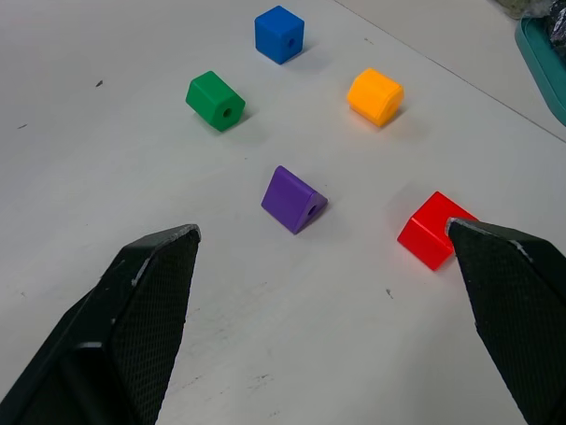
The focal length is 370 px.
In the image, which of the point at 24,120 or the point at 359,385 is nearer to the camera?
the point at 359,385

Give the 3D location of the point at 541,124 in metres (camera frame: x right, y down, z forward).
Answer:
(0.203, -0.069, 0.279)

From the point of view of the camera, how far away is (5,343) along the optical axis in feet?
0.616

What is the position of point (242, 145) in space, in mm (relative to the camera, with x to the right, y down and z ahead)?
(-28, -47, 255)

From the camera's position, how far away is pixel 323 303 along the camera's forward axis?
0.200 metres

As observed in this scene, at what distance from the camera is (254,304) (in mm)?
199

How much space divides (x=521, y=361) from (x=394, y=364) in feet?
0.392

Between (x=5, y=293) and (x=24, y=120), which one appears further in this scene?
(x=24, y=120)

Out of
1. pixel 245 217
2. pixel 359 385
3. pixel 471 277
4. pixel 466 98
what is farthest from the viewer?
pixel 466 98

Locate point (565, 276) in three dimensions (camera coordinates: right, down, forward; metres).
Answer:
(0.051, 0.011, 0.065)

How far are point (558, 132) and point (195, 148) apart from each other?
0.899 feet

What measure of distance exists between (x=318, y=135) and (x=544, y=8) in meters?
0.263

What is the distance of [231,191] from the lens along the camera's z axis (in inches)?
9.26

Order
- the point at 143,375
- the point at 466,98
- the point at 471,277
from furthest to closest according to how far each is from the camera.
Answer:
1. the point at 466,98
2. the point at 471,277
3. the point at 143,375

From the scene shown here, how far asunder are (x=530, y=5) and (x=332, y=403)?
1.287 ft

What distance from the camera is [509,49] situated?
33.9cm

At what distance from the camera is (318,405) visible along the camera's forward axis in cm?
17.4

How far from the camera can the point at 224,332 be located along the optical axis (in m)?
0.192

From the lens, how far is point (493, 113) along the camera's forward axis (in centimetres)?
28.4

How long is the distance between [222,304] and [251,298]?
16 mm

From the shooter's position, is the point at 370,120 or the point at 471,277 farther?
the point at 370,120

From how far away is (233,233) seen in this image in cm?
22.1

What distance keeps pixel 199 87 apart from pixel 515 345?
228 mm
